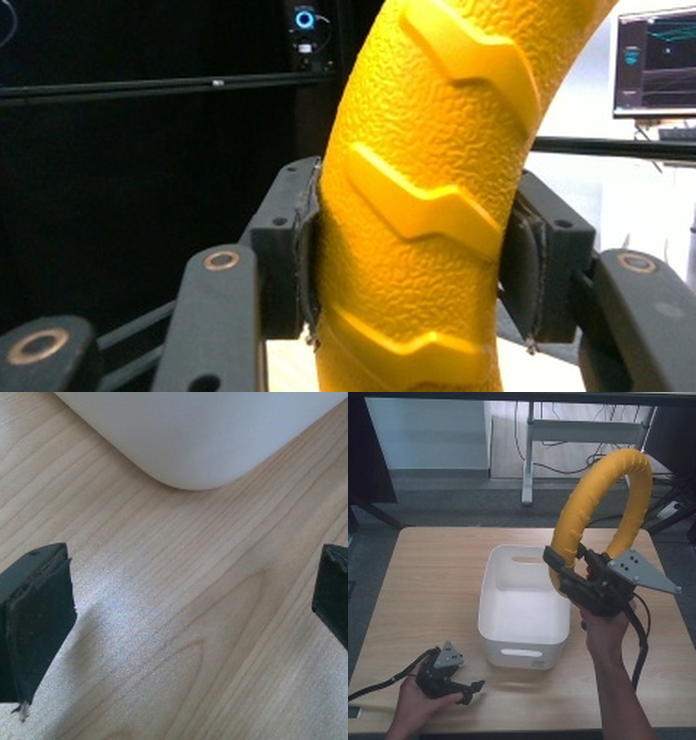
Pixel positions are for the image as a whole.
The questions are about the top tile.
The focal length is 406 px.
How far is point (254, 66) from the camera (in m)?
1.355
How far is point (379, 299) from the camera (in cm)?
7.3
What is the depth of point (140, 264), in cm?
118.8
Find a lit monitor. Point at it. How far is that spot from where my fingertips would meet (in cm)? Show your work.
Where the fingertips would meet: at (400, 198), depth ≈ 11.2 cm
Lit monitor: at (689, 56), depth ≈ 131.1 cm
Ahead = object depth - fingertip depth = 131.1 - 11.2 = 119.9 cm
Right of the fingertips ≈ 104.2 cm
Down from the fingertips ≈ -37.4 cm
Straight-line distance = √(ahead² + right² + down²) = √(119.9² + 104.2² + (-37.4)²) = 163.2 cm
